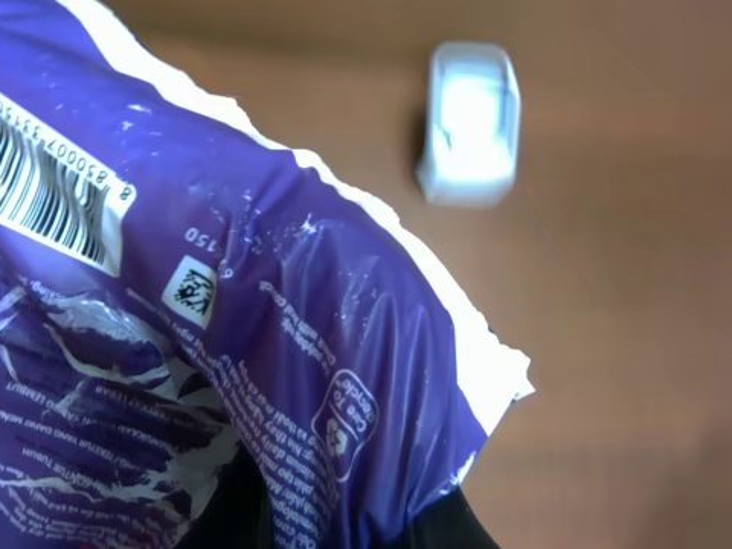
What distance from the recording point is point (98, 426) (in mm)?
95

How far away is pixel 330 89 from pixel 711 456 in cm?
61.4

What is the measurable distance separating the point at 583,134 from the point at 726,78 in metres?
0.156

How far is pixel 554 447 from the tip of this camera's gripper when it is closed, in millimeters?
523

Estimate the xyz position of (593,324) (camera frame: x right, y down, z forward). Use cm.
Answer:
(26.5, 5.8, 60.2)

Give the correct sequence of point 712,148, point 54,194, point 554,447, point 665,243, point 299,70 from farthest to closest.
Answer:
point 712,148, point 665,243, point 299,70, point 554,447, point 54,194

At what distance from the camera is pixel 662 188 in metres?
0.681

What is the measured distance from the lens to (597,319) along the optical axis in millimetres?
604

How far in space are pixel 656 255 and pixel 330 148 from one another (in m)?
0.430

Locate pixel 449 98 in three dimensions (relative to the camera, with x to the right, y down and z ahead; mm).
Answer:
(87, -188, 538)

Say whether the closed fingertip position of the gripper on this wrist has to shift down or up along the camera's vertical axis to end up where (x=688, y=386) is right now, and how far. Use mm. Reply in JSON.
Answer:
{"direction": "down", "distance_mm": 97}

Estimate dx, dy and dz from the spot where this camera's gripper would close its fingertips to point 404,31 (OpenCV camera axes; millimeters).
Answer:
(50, -300, 451)

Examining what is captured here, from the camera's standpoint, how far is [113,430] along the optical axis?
9.6cm

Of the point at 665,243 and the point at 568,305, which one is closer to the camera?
the point at 568,305

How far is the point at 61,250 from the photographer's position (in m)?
0.089

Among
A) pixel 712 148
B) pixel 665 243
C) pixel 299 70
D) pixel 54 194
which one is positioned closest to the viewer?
pixel 54 194

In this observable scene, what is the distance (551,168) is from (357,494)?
652mm

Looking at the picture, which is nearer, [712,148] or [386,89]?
[386,89]

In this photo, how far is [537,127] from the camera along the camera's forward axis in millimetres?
664

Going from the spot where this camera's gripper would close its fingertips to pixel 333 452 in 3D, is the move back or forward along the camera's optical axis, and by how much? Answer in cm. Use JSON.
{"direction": "back", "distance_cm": 3.2}

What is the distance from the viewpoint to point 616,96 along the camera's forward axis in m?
0.639

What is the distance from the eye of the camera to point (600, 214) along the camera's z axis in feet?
2.124

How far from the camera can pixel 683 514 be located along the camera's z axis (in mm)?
560

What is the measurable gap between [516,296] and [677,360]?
0.212 meters

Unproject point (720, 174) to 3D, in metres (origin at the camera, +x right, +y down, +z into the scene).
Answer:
(0.480, -0.136, 0.710)

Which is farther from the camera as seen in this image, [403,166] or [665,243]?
[665,243]

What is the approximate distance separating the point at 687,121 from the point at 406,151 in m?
0.381
